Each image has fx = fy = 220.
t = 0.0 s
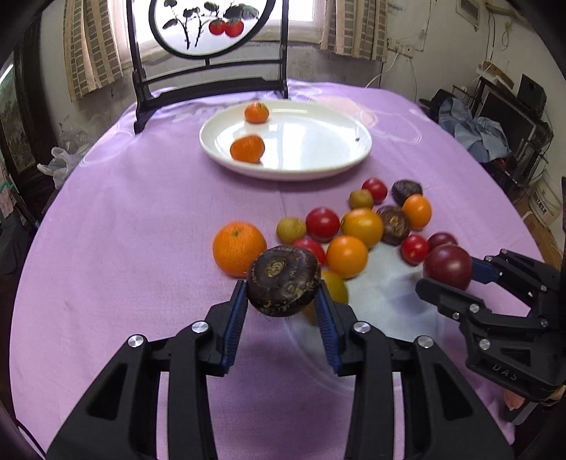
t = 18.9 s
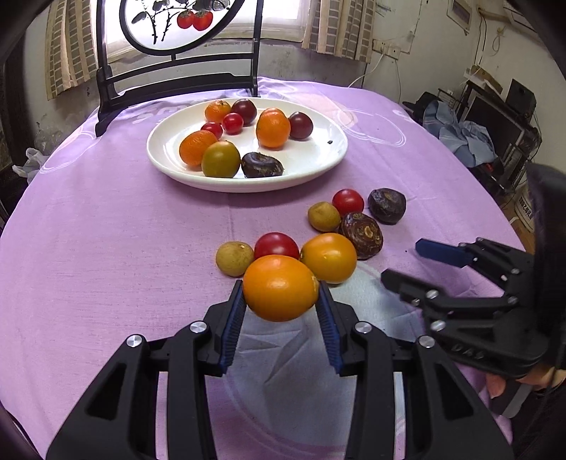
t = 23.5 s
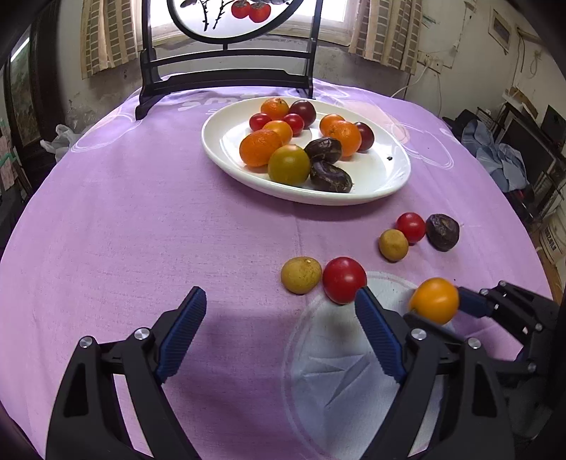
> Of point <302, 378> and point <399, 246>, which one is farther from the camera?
Point <399, 246>.
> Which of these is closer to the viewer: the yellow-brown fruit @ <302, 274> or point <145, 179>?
The yellow-brown fruit @ <302, 274>.
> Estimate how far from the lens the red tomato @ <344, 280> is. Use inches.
5.4 inches.
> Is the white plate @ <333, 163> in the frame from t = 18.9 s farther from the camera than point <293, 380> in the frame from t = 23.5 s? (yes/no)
Yes.
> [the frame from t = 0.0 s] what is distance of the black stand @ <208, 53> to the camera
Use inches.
13.1 inches.
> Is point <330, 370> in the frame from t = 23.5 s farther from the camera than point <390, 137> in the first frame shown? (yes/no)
No.
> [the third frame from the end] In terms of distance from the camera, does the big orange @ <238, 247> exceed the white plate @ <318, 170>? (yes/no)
No.
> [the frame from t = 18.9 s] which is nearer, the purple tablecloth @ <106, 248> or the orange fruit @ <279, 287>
The orange fruit.
